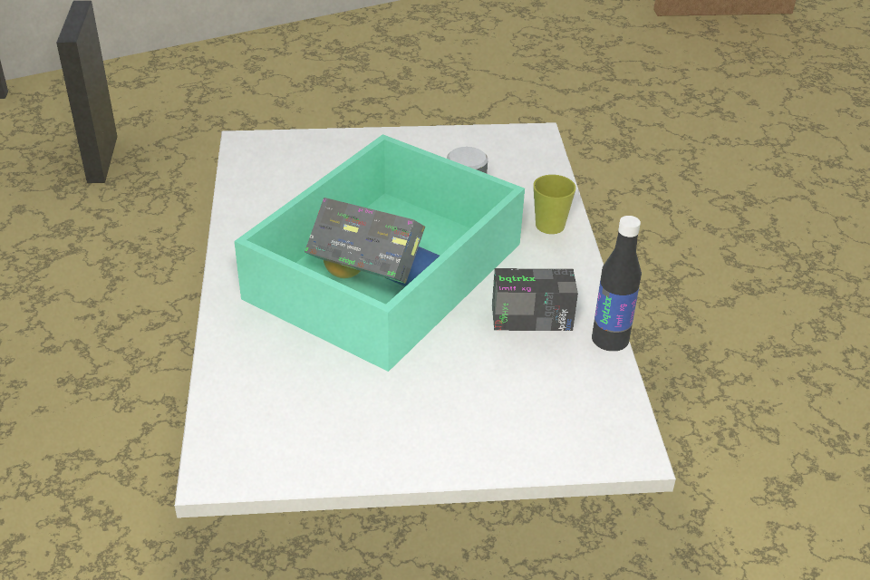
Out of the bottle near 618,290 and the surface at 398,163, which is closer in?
The bottle near 618,290
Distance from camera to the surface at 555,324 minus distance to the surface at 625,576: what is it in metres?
Roughly -0.49 meters
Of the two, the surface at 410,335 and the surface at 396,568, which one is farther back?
The surface at 396,568
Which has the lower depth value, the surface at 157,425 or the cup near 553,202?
The cup near 553,202
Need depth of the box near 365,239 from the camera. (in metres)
Roughly 1.71 meters
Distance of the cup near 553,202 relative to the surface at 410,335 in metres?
Roughly 0.39 meters
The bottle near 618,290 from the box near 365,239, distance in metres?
Roughly 0.40 meters
